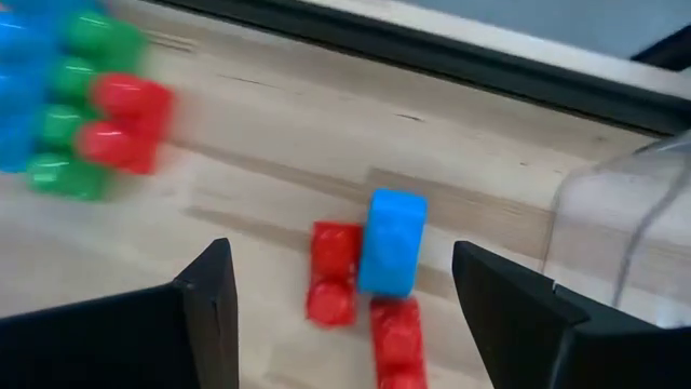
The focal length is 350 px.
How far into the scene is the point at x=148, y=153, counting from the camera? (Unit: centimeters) 23.5 centimeters from the camera.
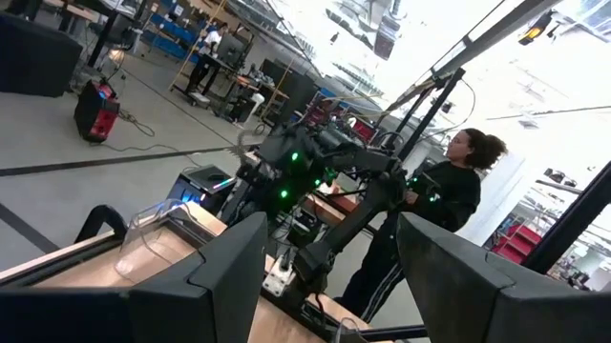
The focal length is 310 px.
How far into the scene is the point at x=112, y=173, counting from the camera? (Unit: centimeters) 244.6 centimeters from the camera.
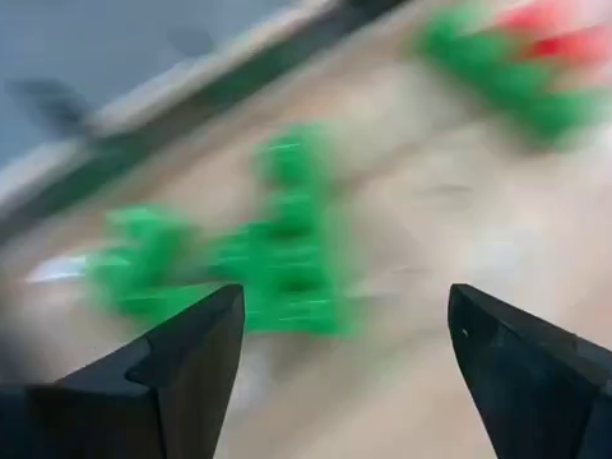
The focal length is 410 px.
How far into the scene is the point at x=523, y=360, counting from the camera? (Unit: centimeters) 7.4 centimeters from the camera.
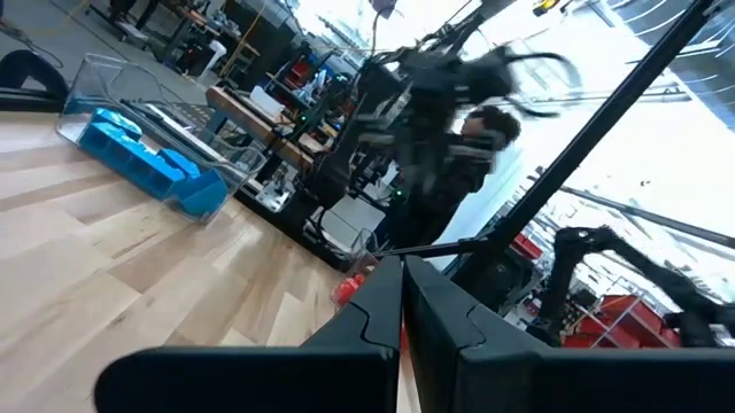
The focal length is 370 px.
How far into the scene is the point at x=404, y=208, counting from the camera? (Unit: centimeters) 194.4 centimeters from the camera.
